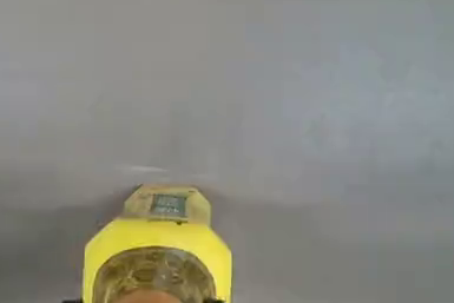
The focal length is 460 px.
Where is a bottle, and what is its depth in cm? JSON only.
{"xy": [158, 261], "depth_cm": 15.6}
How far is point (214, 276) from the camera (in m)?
0.17
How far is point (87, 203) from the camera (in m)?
0.34
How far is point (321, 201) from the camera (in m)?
0.34
